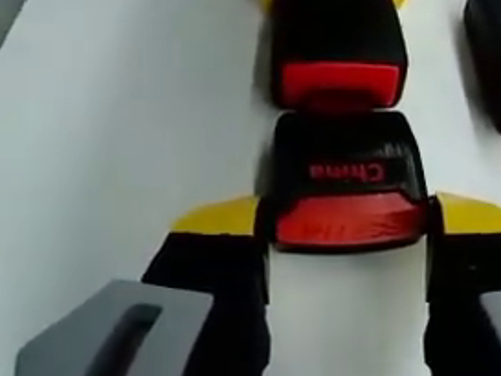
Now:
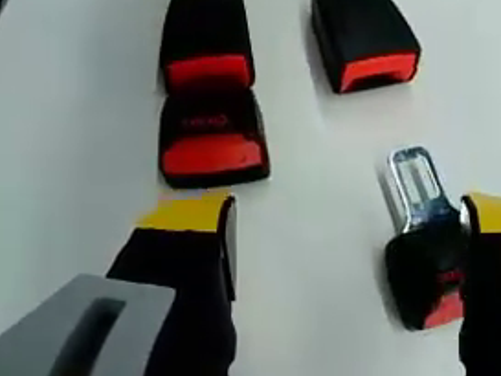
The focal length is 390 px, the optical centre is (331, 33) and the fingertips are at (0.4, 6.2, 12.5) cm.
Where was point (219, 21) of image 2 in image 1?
[359, 15]
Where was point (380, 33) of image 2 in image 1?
out of view
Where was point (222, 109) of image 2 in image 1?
[375, 155]
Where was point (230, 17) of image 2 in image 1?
[375, 10]
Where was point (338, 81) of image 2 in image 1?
out of view
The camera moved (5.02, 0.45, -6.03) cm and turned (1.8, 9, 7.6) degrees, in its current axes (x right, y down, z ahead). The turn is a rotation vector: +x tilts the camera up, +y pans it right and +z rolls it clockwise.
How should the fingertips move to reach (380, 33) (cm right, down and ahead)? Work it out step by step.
Same point in image 1: out of view, so can't triangulate
Estimated depth ≈ 21.6 cm
Right of the camera = (x − centre x) × depth ÷ focal length = (380 − 331) × 21.6 ÷ 390 = 2.7 cm
Down from the camera = (y − centre y) × depth ÷ focal length = (33 − 33) × 21.6 ÷ 390 = 0.0 cm
Offset = (right, down, depth) − fingertips = (2.7, 0.0, 21.6) − (0.4, 6.2, 12.5) = (2.3, -6.2, 9.1) cm
Between the fingers? no
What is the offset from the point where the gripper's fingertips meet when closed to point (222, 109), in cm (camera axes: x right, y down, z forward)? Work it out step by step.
Same point in image 1: (375, 155)
Lens distortion: small
With the camera's turn undone = (375, 155) rotated by (-1.8, -9, -7.6) degrees = (330, 165)
Parallax in x = 330 − 222 = 108 px
Pixels from centre = 330 − 331 = -1 px
Depth = (focal length × move right − pixels from centre × move ahead) ÷ parallax = (390 × 5.02 − (-1) × (-6.03)) ÷ 108 = (1957.8 − 6.03) ÷ 108 = 1951.77 ÷ 108 = 18.1 cm
Right of the camera ≈ -5.3 cm
Down from the camera ≈ 3.7 cm
Offset = (right, down, depth) − fingertips = (-5.3, 3.7, 18.1) − (0.4, 6.2, 12.5) = (-5.7, -2.5, 5.6) cm
Between the fingers? no
